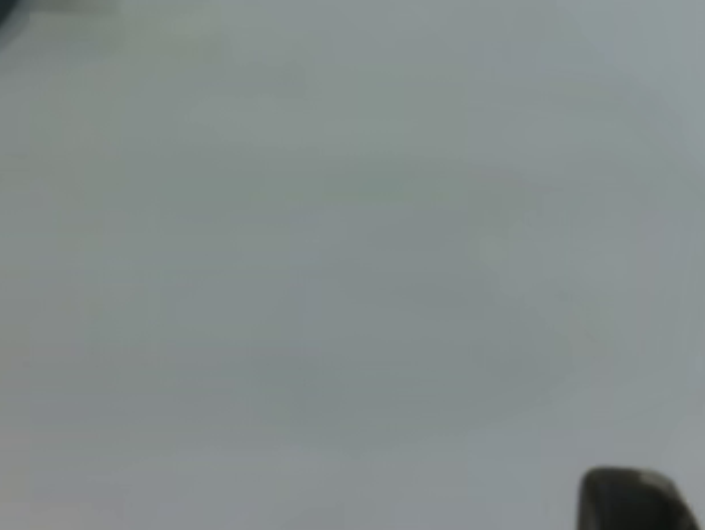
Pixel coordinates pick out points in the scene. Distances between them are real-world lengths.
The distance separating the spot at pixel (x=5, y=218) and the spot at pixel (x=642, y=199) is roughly 248mm.
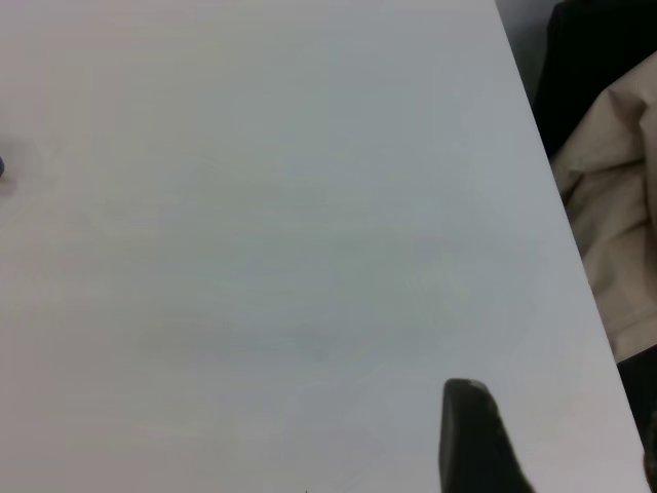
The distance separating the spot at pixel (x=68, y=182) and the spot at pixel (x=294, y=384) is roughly 277mm.
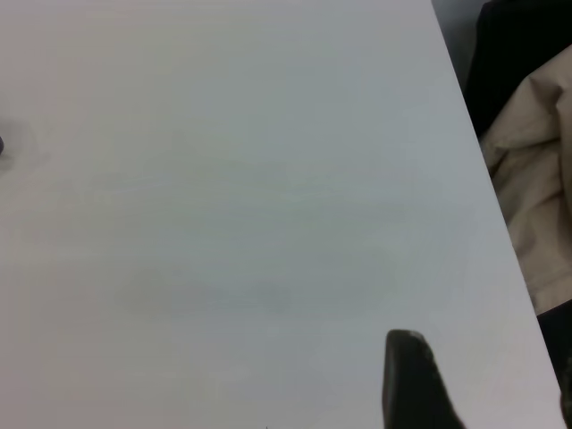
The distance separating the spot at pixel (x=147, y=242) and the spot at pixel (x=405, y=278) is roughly 213mm.
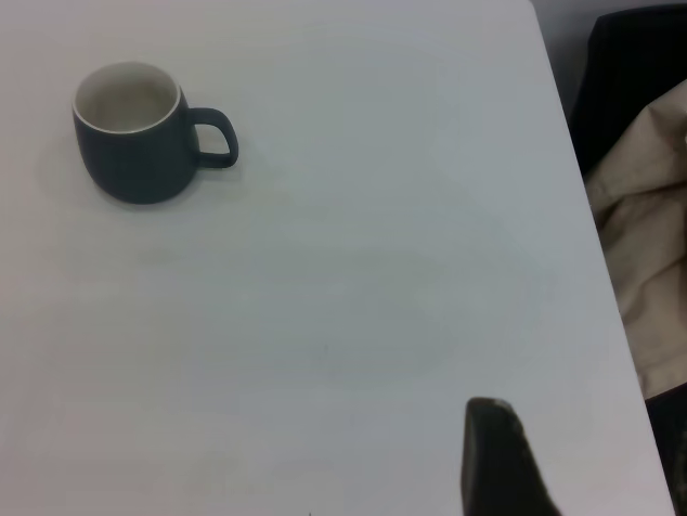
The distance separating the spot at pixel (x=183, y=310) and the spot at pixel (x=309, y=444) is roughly 143mm.
